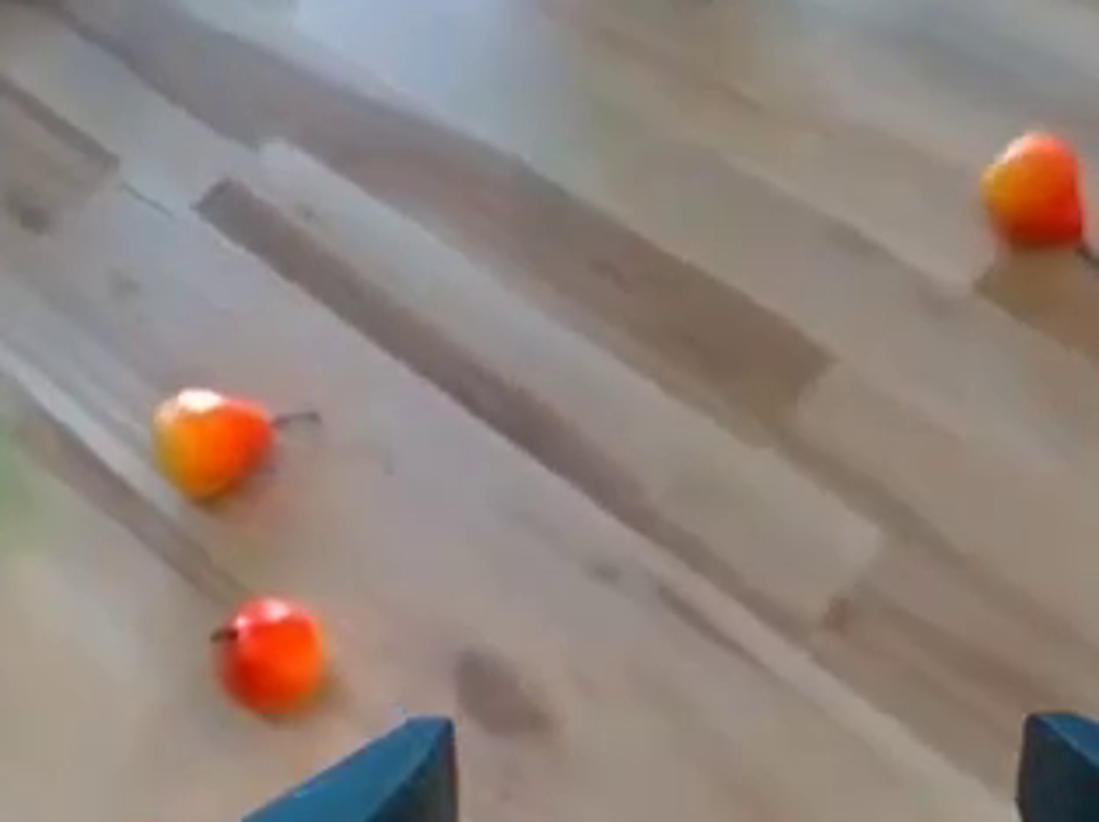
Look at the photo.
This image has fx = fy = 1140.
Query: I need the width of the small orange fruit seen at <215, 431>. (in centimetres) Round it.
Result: About 3 centimeters, judging by the image.
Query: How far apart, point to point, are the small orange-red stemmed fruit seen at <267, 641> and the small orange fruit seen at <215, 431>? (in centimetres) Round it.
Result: Estimated: 8 centimeters.
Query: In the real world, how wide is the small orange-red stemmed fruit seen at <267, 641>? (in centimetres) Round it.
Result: I'd put it at 3 centimeters.
